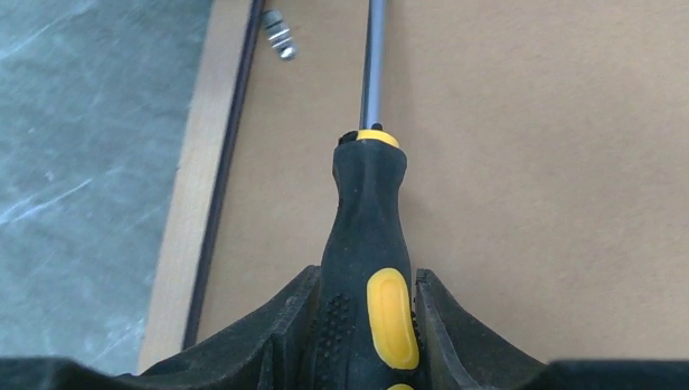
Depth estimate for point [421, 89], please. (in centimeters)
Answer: 19.0 cm.
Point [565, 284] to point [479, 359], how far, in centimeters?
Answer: 11.1 cm.
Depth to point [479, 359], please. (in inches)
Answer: 3.0 in.
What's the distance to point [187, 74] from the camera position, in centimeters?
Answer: 21.2 cm.
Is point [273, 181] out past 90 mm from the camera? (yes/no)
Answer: Yes.
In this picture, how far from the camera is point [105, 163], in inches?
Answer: 8.2 in.
